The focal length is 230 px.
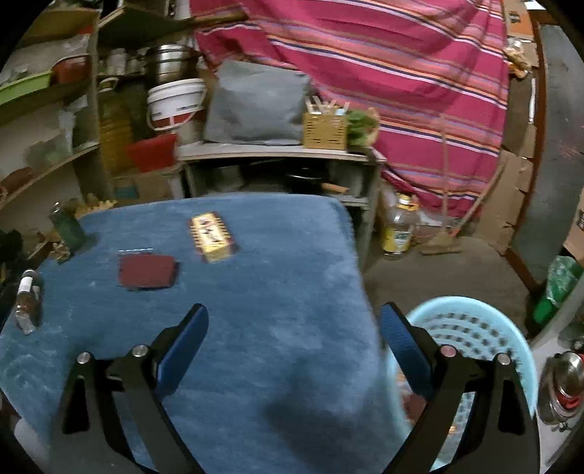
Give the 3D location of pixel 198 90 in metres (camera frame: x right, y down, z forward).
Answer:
(-0.439, -0.690, 0.835)

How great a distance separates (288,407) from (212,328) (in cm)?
12.6

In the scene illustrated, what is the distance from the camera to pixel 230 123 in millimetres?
864

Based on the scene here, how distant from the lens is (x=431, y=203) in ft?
3.922

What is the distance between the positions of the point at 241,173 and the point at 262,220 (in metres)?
0.598

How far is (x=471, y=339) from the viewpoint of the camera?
0.830 feet

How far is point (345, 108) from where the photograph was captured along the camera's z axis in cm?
74.7

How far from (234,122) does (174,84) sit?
0.363 metres

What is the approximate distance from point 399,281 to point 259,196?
818 millimetres

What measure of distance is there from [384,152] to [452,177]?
48.2 centimetres

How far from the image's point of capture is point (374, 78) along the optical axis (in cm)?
86.1

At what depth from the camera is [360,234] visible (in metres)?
0.968

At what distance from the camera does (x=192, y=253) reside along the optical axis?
357 mm

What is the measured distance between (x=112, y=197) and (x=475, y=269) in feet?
6.250

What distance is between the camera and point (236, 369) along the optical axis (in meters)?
0.194

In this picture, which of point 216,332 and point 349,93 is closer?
point 216,332

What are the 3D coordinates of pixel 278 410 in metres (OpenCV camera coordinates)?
(-0.012, 0.153, 0.157)

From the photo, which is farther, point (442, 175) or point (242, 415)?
point (442, 175)

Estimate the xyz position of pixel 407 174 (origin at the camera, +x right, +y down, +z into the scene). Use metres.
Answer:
(0.663, -0.360, 1.145)

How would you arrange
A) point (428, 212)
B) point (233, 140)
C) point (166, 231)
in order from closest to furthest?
point (166, 231)
point (233, 140)
point (428, 212)

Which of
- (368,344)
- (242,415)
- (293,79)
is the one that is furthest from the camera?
(293,79)

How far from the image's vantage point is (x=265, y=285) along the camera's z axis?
29.3cm

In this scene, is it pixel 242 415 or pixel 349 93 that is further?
pixel 349 93
